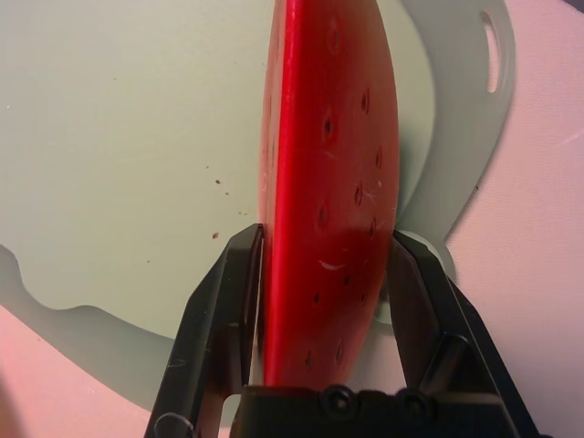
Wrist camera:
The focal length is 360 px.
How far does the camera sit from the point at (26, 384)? 16.3cm
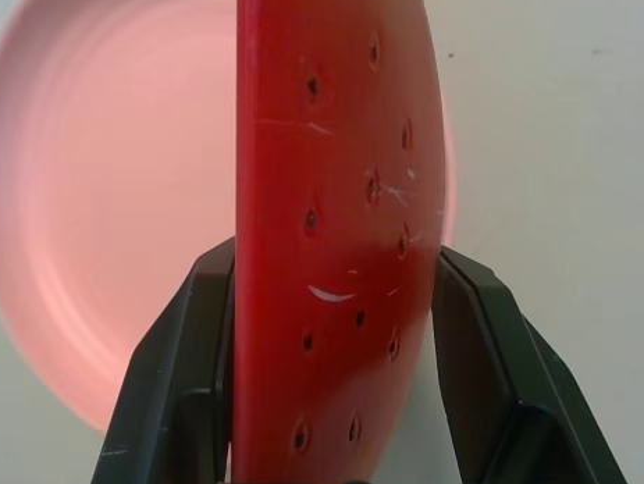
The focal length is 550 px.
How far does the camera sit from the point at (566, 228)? 16.3cm
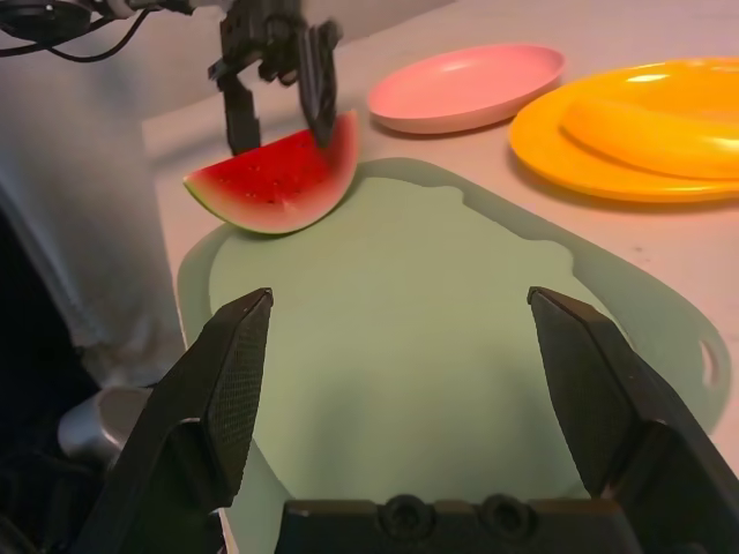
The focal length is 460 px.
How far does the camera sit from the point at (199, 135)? 55.1cm
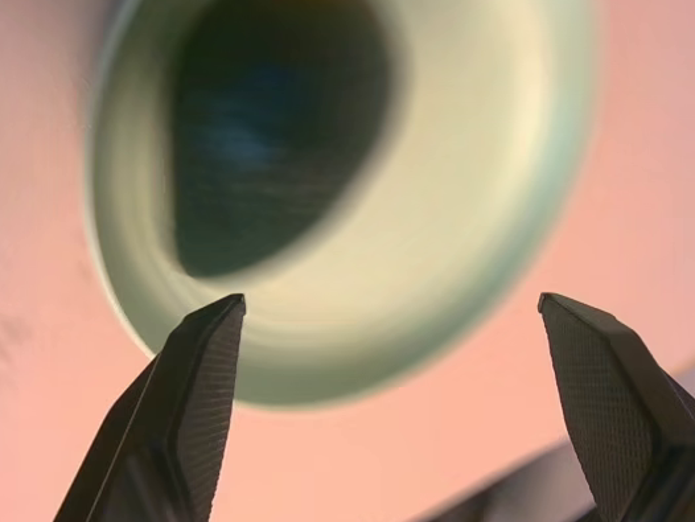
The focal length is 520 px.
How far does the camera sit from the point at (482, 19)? 18.5cm
